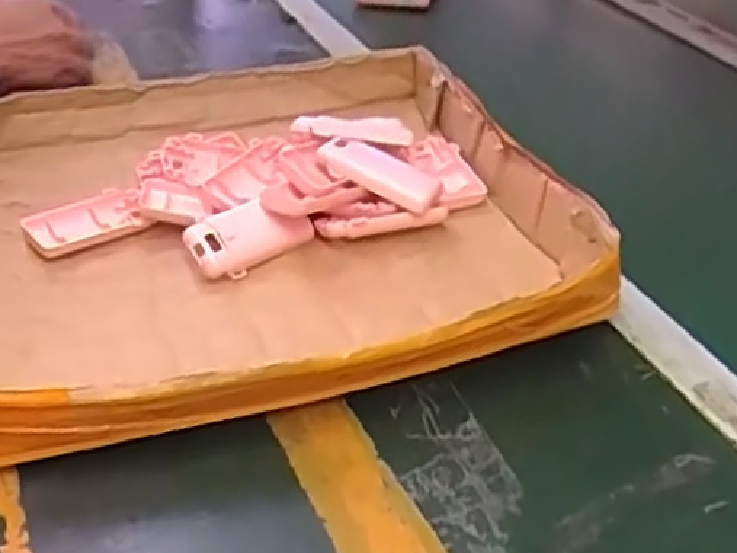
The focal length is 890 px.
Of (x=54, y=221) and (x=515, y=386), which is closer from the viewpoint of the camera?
(x=515, y=386)

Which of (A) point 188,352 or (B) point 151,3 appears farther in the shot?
(B) point 151,3

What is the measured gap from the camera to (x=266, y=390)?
480mm

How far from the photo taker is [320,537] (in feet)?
1.466

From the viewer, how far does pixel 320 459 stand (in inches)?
19.31

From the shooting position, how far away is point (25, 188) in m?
0.632

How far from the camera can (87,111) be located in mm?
688

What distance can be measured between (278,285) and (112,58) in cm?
37.9

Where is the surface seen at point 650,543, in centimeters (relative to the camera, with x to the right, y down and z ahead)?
(14.4, 13.6, 45.9)

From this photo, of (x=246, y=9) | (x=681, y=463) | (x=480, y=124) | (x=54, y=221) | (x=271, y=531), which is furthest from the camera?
(x=246, y=9)

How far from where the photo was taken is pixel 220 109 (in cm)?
71.7

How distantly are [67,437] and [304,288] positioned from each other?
19.0 cm

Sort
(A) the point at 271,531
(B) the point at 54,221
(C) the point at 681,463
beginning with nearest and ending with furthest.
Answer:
(A) the point at 271,531, (C) the point at 681,463, (B) the point at 54,221

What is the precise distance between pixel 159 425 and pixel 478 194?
33.0 cm

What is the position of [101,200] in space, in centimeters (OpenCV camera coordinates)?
(-19.3, -5.5, 63.9)

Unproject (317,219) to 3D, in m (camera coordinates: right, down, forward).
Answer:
(-0.036, -0.040, 0.627)

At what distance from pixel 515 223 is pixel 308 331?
193mm

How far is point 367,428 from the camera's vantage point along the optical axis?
51.6 centimetres

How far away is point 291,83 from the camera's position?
2.455 ft

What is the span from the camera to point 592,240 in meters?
0.576

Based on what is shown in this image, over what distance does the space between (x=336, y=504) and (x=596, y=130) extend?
1.777 m

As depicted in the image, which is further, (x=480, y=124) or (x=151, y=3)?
(x=151, y=3)

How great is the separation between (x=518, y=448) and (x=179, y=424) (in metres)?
0.189
